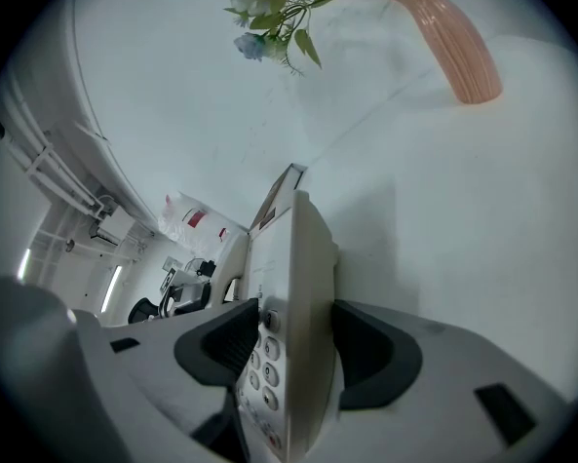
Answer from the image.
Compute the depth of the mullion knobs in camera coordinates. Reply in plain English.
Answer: I can't find the mullion knobs in this picture.
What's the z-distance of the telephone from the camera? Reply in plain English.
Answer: Around 10.3 centimeters.
